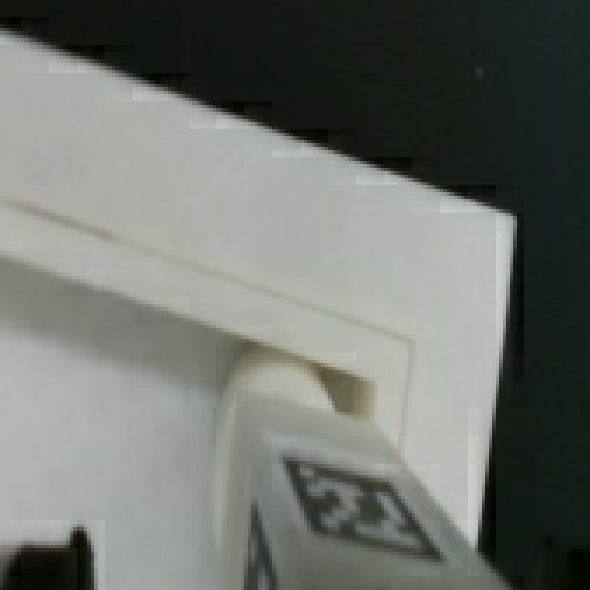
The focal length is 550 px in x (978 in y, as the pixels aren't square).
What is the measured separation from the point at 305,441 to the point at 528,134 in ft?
0.31

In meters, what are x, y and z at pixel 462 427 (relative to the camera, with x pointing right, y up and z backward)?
(0.039, -0.017, -0.129)

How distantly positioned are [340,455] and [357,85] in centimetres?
7.2

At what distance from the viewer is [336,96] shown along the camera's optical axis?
15.0 centimetres

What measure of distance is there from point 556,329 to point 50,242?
5.31 inches

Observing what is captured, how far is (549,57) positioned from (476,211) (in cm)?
4.8

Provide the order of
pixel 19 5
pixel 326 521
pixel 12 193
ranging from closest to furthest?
1. pixel 326 521
2. pixel 12 193
3. pixel 19 5

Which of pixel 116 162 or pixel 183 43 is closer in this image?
pixel 116 162

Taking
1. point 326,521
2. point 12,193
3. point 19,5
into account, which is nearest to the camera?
point 326,521

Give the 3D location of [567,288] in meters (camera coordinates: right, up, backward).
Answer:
(0.077, 0.001, -0.160)

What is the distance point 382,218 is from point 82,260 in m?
0.07

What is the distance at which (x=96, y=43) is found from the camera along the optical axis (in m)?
0.14

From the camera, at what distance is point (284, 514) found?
7.7 centimetres

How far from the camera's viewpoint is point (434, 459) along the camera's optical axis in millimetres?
129

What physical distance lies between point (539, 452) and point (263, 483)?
107 mm

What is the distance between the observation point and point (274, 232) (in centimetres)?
12.3

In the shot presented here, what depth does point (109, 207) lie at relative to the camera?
0.12m

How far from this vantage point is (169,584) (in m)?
0.15

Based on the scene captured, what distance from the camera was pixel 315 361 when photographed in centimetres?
13.3

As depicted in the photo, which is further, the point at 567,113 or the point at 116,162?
the point at 567,113

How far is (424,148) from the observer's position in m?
0.15

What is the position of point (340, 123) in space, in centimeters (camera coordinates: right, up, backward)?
(1.2, 2.6, -15.1)

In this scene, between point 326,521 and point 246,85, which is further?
point 246,85
